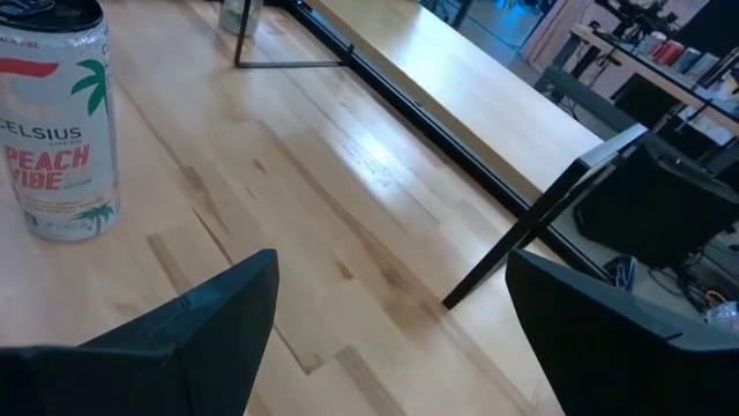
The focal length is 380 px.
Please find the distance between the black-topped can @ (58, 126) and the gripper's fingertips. The fingertips are 203 mm from the black-topped can @ (58, 126).
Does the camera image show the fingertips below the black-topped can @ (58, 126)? Yes.
